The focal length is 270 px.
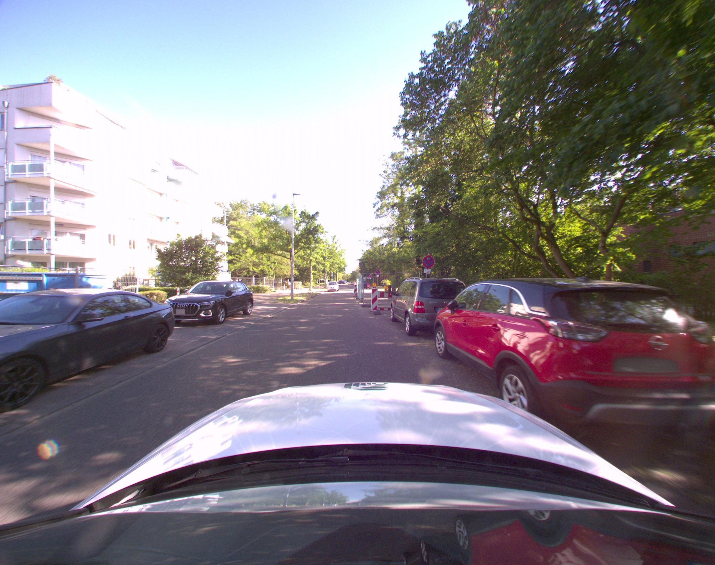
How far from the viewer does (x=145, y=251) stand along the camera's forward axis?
28.5 m

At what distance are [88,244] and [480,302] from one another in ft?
103

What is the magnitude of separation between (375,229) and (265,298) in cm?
1419

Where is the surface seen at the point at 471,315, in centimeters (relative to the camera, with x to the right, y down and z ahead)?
(161, 50, 396)

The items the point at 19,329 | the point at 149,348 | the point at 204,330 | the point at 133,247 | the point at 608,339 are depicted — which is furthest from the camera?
the point at 133,247

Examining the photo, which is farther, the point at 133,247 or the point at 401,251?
the point at 133,247

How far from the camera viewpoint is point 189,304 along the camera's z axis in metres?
9.03

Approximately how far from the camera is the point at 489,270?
11.8 m

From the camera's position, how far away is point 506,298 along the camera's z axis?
328 centimetres

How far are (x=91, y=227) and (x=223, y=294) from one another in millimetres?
22104

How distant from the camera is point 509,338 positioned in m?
2.92

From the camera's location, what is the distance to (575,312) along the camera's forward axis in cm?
249

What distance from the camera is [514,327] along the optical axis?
290cm

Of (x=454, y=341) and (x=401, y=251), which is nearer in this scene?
(x=454, y=341)

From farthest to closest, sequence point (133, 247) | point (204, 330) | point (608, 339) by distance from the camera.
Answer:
point (133, 247), point (204, 330), point (608, 339)

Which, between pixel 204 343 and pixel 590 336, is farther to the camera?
pixel 204 343

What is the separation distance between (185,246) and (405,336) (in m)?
19.1

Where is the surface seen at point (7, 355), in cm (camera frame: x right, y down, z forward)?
(-441, 92, 332)

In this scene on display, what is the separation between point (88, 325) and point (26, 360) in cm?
95

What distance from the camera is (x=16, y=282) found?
10701 millimetres

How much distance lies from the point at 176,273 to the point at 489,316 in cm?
2251

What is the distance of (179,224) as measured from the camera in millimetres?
33560

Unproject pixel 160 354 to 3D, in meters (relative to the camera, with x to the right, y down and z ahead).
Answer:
(-4.49, 1.60, 5.95)
